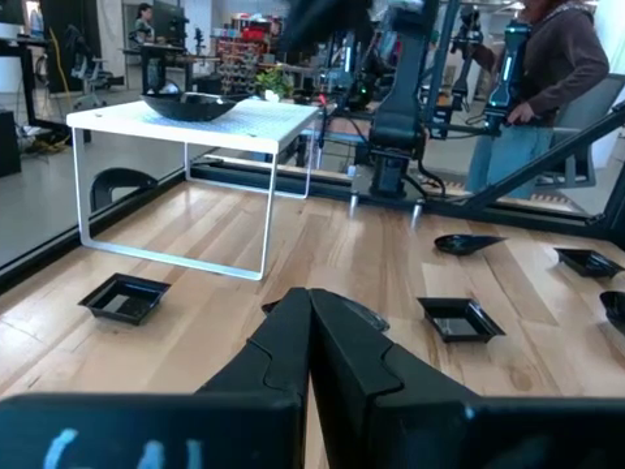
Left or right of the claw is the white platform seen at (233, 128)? Left
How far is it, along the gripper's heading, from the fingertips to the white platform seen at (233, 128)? About 37.3 cm
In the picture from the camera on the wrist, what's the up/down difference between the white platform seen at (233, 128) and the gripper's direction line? Up 1.1 cm
